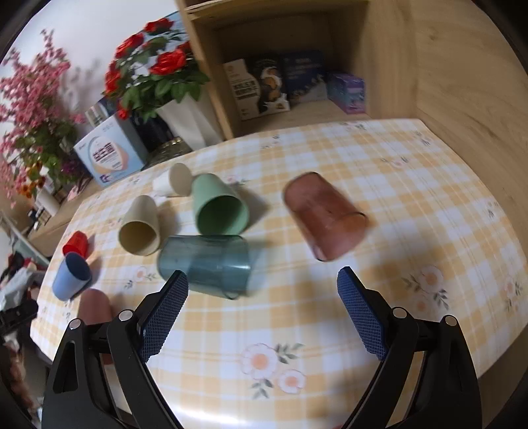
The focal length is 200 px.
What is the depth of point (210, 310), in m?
0.22
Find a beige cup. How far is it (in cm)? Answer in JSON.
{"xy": [138, 236], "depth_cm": 30.6}
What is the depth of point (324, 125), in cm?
45.3
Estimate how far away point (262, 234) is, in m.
0.28
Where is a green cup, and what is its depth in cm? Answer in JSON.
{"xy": [220, 212], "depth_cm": 30.1}
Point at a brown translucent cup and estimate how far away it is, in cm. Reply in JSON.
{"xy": [332, 227], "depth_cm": 18.1}
